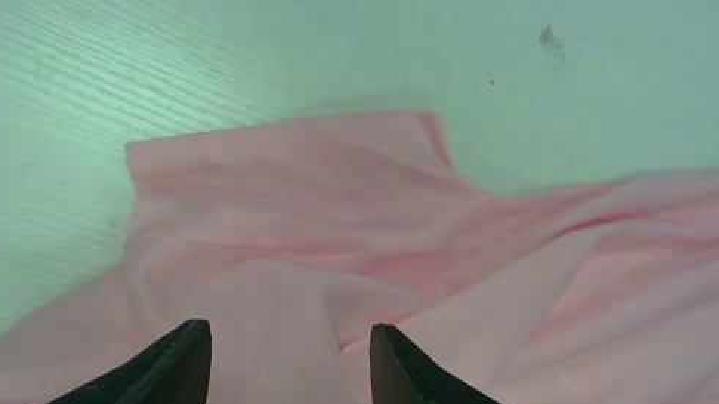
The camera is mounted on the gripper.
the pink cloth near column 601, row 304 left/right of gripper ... right
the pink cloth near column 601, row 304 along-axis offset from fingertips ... 10.5 cm
